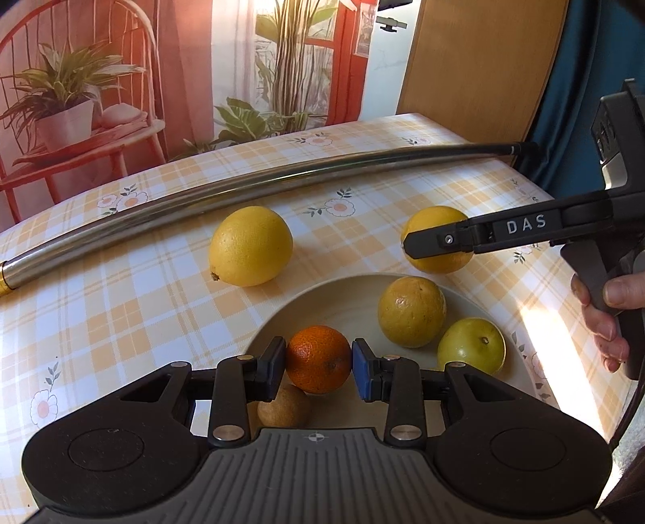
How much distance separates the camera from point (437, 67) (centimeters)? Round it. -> roughly 50 cm
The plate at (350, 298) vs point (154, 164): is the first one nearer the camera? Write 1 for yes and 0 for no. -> 1
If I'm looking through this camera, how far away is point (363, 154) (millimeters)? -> roughly 331 mm
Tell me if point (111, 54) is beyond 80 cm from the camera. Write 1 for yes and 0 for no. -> 0
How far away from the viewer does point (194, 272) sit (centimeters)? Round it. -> roughly 23 cm
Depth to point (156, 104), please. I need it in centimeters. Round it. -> roughly 49 cm
